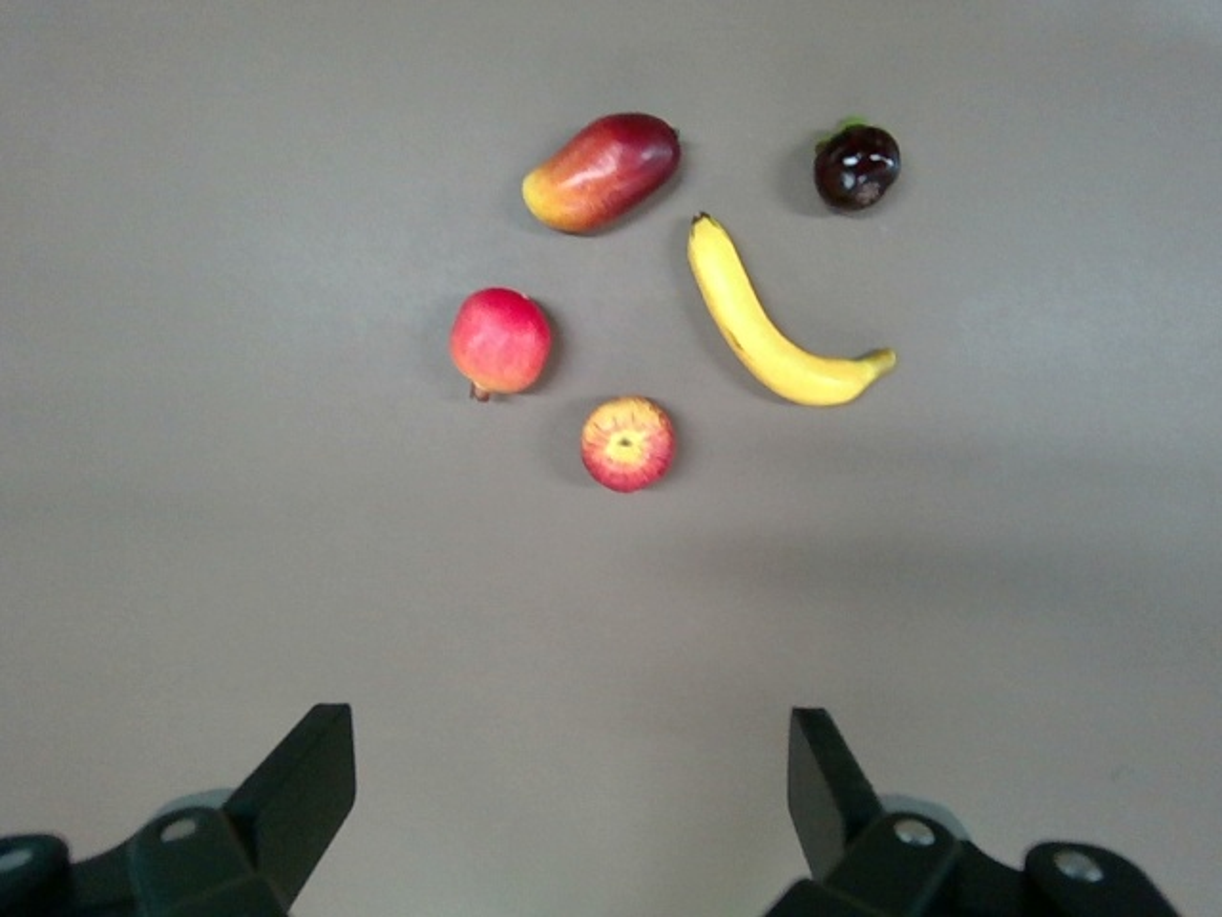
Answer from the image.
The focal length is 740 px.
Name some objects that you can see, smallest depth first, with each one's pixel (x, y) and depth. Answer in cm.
- red apple: [617, 161], 53.6 cm
- red apple: [501, 341], 54.2 cm
- red apple: [627, 444], 55.1 cm
- yellow banana: [793, 373], 56.5 cm

